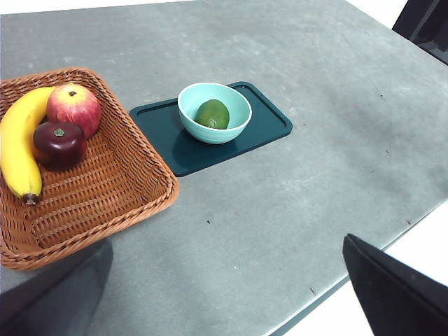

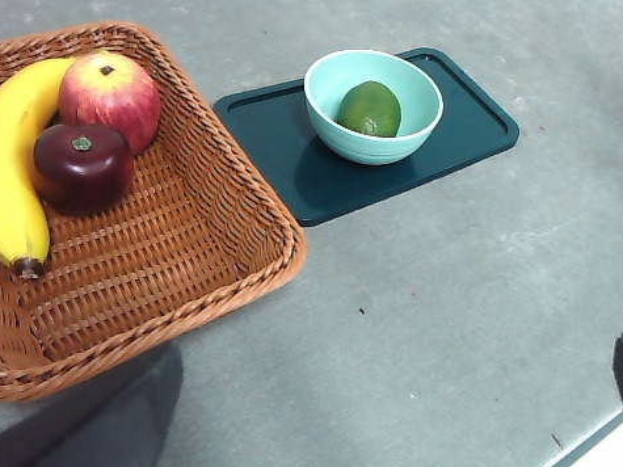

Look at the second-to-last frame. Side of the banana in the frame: left.
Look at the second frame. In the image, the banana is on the left.
